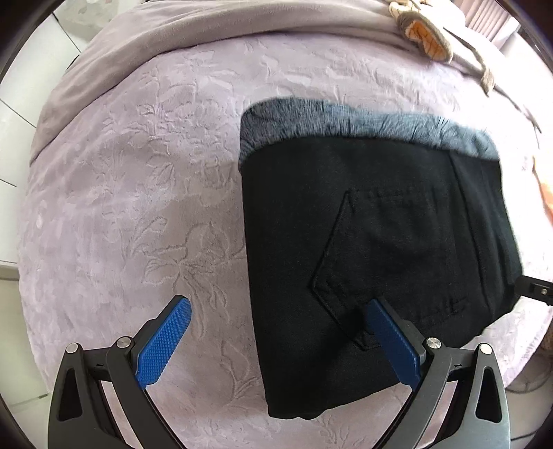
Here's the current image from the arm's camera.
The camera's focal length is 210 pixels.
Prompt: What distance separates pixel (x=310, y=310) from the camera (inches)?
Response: 4.4in.

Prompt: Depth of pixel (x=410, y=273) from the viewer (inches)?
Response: 4.7in.

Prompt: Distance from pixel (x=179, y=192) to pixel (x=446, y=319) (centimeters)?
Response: 22.6cm.

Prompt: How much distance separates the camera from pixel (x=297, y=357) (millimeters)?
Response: 104mm.

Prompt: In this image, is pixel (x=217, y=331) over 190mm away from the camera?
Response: No.

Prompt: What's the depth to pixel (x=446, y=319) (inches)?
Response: 4.3in.

